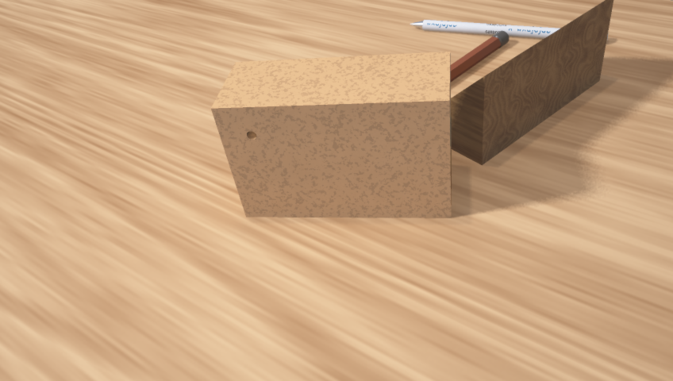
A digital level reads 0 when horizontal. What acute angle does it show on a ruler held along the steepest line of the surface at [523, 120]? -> 90°
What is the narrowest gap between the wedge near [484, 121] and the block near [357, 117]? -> 1.1cm
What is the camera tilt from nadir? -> 49°
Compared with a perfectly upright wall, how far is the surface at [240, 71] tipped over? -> 90°
